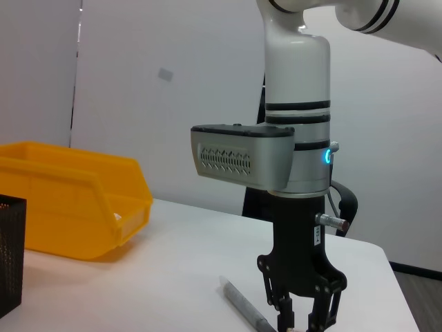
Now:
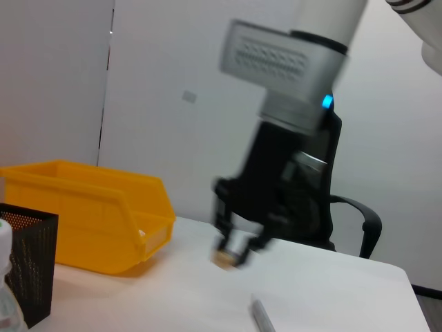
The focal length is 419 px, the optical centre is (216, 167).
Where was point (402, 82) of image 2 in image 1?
[378, 61]
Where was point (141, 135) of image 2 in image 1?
[115, 115]
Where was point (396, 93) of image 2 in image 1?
[372, 72]
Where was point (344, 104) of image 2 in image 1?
hidden
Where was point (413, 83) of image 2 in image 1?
[388, 62]
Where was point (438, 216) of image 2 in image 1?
[412, 194]
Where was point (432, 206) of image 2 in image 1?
[406, 184]
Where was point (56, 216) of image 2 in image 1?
[24, 200]
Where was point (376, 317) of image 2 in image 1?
[356, 296]
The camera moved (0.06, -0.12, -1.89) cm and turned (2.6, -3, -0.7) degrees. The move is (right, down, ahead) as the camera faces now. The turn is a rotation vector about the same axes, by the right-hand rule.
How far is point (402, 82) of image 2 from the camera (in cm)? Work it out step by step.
Same point in image 1: (378, 61)
Lens distortion: small
Corrected for the turn = (378, 61) rotated by (-2.6, 3, 0.7) degrees = (403, 81)
Disparity in x = 403 - 402 = 1 px, too small to triangulate
Depth ≈ 245.6 cm
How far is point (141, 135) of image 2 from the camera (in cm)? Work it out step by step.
Same point in image 1: (115, 115)
Lens distortion: small
Corrected for the turn = (115, 115) rotated by (-2.6, 3, 0.7) degrees = (139, 134)
Disparity in x = 139 - 141 = -2 px, too small to triangulate
Depth ≈ 93.8 cm
